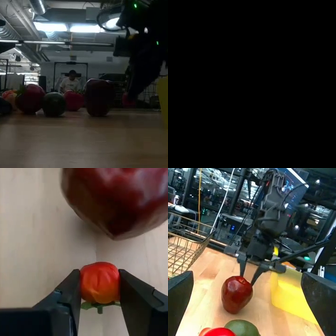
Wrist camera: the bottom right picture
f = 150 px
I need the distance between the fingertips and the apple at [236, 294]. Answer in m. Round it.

Approximately 0.24 meters.

